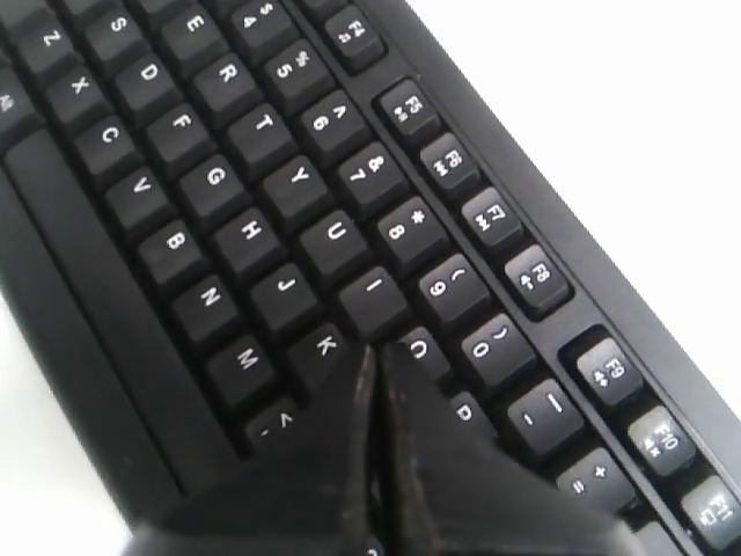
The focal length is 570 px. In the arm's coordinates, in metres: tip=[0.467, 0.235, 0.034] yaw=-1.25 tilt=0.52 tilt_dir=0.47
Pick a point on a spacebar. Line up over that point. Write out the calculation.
Spacebar: pixel (178, 417)
Where the gripper would land: (381, 404)
Gap right in the picture ~ -0.052 m
Gap up in the picture ~ -0.005 m
Picture right, in the arm's axes = (cos(yaw), sin(yaw)) = (cos(-1.25), sin(-1.25)) = (0.315, -0.949)
Picture up, in the arm's axes = (-sin(yaw), cos(yaw)) = (0.949, 0.315)
Move = gap right * picture right + gap up * picture up = -0.052 * (0.315, -0.949) + (-0.005) * (0.949, 0.315) = (-0.021, 0.048) m
New position = tip + move = (0.467, 0.235) + (-0.021, 0.048) = (0.446, 0.283) m
Length of the move = sqrt((-0.021)**2 + 0.048**2) = 0.052 m
Lined up to begin with (within 0.02 m)? 0.052 >= 0.02, so no
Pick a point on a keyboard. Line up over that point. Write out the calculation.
Keyboard: pixel (248, 188)
Where the gripper would land: (381, 404)
Gap right in the picture ~ -0.039 m
Gap up in the picture ~ 0.057 m
Picture right, in the arm's axes = (cos(yaw), sin(yaw)) = (cos(-1.25), sin(-1.25)) = (0.315, -0.949)
Picture up, in the arm's axes = (-sin(yaw), cos(yaw)) = (0.949, 0.315)
Move = gap right * picture right + gap up * picture up = -0.039 * (0.315, -0.949) + 0.057 * (0.949, 0.315) = (0.042, 0.055) m
New position = tip + move = (0.467, 0.235) + (0.042, 0.055) = (0.509, 0.290) m
Length of the move = sqrt(0.042**2 + 0.055**2) = 0.069 m
Lined up to begin with (within 0.02 m)? 0.069 >= 0.02, so no
